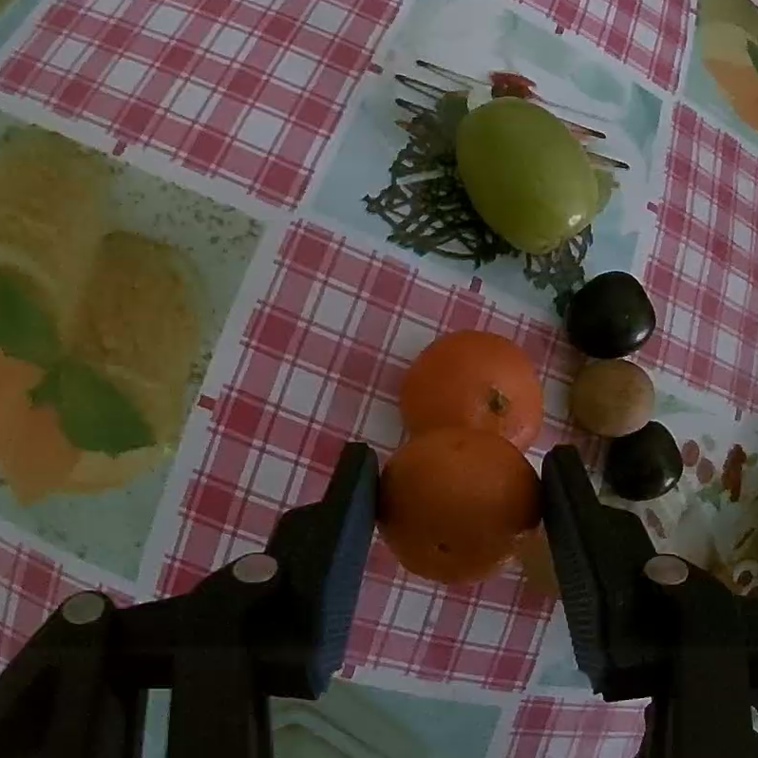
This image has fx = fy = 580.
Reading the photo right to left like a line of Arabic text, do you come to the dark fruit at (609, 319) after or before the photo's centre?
before

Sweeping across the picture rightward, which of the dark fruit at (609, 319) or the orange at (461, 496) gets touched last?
the dark fruit

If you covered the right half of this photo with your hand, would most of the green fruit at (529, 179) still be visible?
no

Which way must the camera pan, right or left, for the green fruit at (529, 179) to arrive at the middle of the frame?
right

